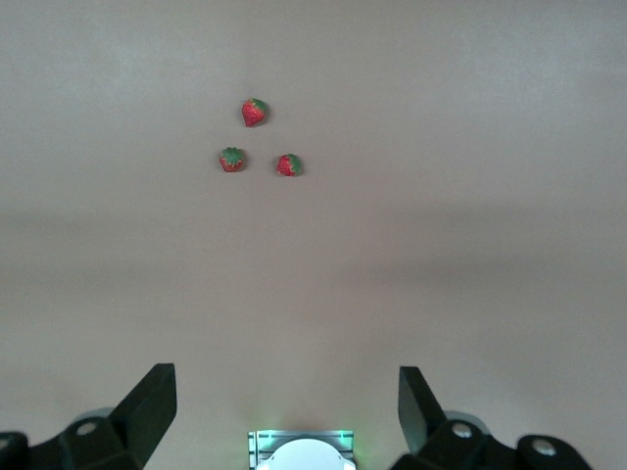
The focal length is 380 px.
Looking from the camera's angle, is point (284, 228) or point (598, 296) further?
point (598, 296)

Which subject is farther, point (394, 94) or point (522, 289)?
point (522, 289)

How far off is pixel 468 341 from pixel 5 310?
2.547 feet

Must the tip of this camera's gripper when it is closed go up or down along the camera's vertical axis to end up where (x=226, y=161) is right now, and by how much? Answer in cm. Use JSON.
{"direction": "up", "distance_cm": 16.5}

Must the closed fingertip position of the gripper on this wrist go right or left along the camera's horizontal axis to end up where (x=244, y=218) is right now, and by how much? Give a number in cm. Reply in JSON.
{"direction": "left", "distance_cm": 9.8}

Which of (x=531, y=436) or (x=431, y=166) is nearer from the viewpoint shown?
(x=531, y=436)

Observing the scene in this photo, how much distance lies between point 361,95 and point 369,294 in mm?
307

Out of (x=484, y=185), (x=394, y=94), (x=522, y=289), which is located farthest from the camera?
(x=522, y=289)

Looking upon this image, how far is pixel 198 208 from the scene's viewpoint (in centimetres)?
57.0

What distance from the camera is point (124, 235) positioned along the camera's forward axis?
0.580 m

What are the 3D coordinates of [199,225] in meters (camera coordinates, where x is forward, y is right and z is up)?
(0.579, -0.178, 0.017)

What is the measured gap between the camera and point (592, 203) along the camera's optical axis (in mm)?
585

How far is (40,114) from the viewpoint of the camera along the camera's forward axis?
524mm

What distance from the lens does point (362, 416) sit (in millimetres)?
699

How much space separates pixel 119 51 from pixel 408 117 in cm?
40.3

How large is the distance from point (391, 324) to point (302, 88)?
0.400 metres

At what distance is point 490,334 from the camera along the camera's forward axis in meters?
0.652

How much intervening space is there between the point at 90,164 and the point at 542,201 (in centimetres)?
68.0

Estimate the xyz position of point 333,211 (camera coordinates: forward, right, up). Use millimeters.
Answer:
(578, 27, 37)

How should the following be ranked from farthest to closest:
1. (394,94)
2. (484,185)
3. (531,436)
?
(484,185), (394,94), (531,436)

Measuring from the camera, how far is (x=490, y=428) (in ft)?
2.350

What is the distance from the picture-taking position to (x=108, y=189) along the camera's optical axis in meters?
0.558

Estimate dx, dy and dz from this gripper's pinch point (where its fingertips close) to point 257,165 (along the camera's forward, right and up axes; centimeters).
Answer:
(39.0, -7.5, 16.3)

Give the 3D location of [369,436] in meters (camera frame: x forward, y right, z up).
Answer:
(0.714, 0.102, -0.379)

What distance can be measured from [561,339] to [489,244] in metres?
0.237

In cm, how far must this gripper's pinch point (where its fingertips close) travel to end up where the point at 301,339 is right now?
49.5

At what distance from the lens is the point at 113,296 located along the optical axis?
2.003ft
